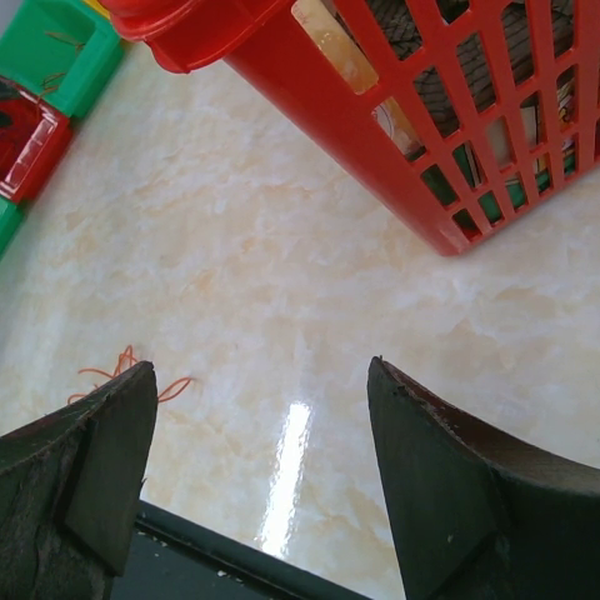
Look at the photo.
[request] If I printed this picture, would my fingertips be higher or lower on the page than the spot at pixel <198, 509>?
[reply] Higher.
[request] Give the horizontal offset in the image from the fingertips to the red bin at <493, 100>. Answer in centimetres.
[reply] 8.9 centimetres right.
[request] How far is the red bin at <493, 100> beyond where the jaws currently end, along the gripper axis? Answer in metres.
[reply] 0.102 metres.
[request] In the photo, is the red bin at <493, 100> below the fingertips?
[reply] No.
